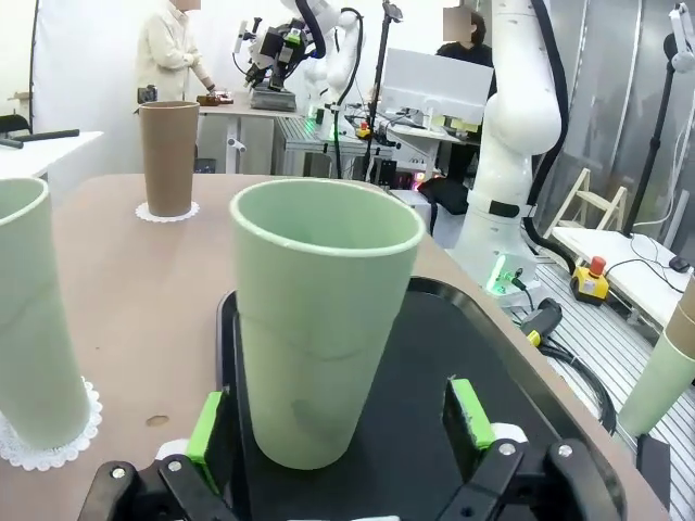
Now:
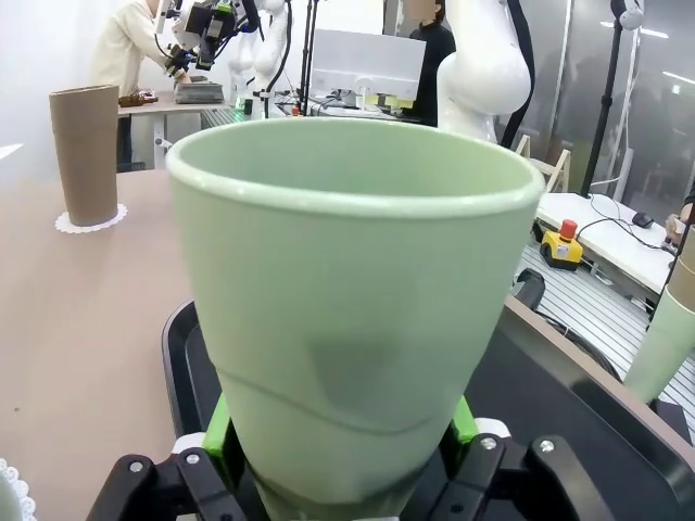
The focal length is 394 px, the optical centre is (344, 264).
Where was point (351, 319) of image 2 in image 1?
[297, 289]
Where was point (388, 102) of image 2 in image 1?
[453, 124]
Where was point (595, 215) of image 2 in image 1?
[630, 254]
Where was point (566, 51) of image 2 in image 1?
[631, 86]
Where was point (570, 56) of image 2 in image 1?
[636, 92]
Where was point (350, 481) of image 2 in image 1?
[304, 386]
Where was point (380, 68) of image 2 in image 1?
[448, 91]
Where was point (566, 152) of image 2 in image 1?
[622, 189]
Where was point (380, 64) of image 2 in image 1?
[448, 87]
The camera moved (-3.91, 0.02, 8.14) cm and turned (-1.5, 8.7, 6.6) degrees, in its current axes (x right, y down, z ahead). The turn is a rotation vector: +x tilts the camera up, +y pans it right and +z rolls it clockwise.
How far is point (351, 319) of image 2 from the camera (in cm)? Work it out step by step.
Same point in image 1: (297, 289)
Lens distortion: small
With the camera's turn undone = (297, 289) rotated by (1.5, -8.7, -6.6) degrees = (238, 288)
Parallax in x = 238 - 351 = -113 px
Pixels from centre = 238 - 344 = -106 px
Depth = (focal length * move right - pixels from centre * move ahead) / parallax = (394 * (-3.91) - (-106) * 8.14) / (-113) = (-1540.54 - (-862.84)) / (-113) = -677.7 / (-113) = 6.0 cm
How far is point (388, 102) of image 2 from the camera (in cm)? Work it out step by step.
Same point in image 1: (453, 124)
Lens distortion: too large to triangulate
Depth by eye ≈ 208.6 cm
